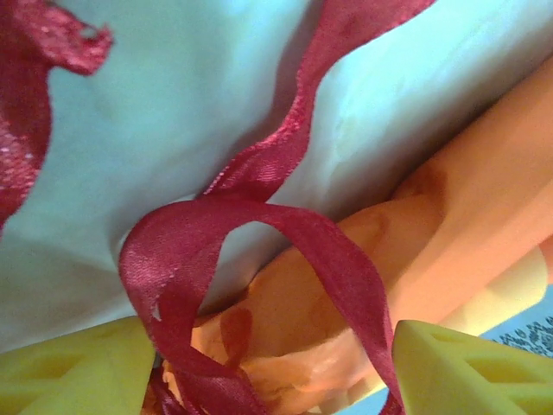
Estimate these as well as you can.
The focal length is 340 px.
Along the viewing direction, how far away is the orange paper at (467,216) in cm?
10.9 centimetres
Distance from camera to the spot at pixel (28,137): does it exceed 10 centimetres? Return a boolean.
false
how far is the spot at pixel (401,86) from the orange paper at (467,216) in real life
Use cm.
4.7 centimetres
Depth estimate for the spot at pixel (551,329), please. Use cm.
44.4 centimetres
What is the distance between the camera and the spot at pixel (217,43) in cm?
5.8 centimetres
Can you tell how far the spot at pixel (253,390) is from the camera in cm?
10.2 centimetres
Where along the depth axis is the spot at pixel (401,86), counting from the camera in cm?
10.8 centimetres
